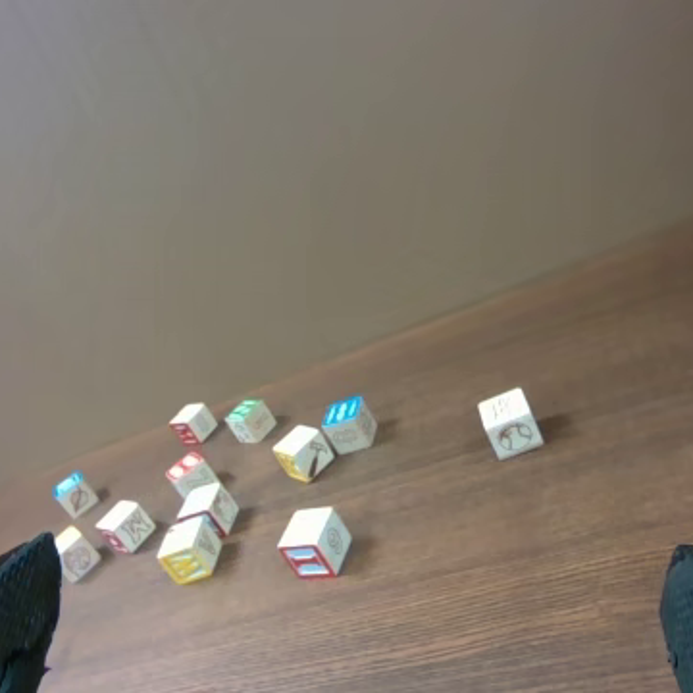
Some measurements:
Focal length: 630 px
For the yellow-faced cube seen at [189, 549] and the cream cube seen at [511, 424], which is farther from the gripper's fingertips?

The yellow-faced cube

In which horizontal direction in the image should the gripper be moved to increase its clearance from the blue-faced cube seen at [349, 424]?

Right

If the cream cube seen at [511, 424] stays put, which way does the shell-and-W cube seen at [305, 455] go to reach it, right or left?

Right

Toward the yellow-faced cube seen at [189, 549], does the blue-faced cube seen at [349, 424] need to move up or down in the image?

Down

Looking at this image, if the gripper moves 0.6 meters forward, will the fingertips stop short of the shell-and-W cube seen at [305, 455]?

No

